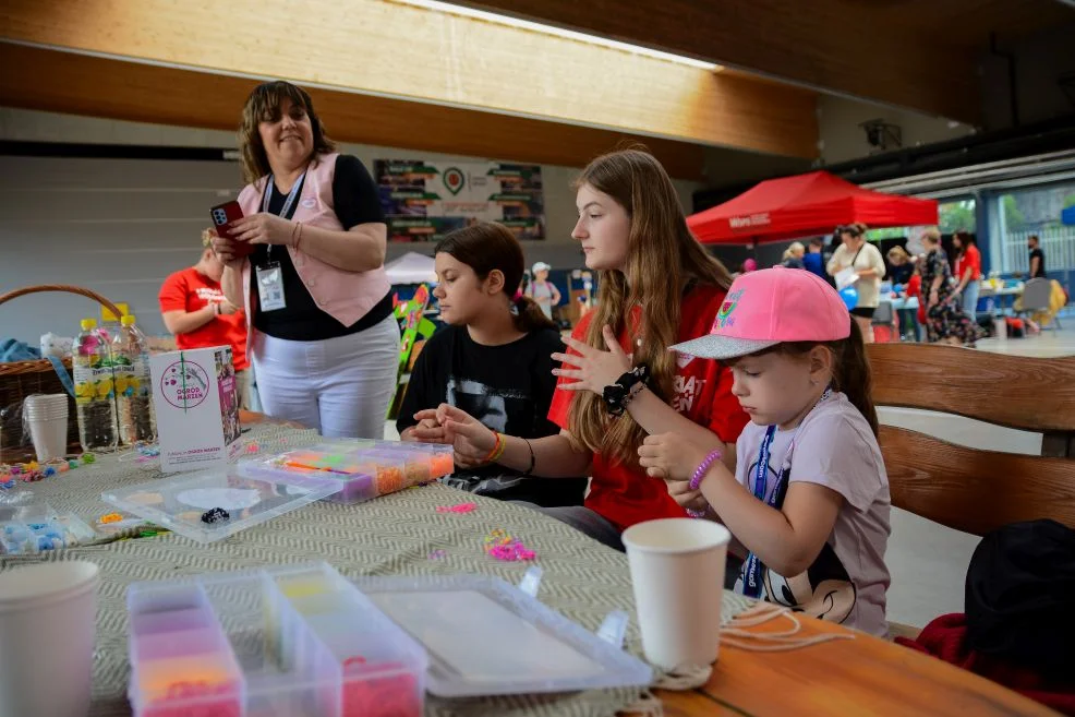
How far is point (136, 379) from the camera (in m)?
1.78
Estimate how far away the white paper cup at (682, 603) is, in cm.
55.9
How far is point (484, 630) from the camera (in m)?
0.57
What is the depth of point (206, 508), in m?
1.09
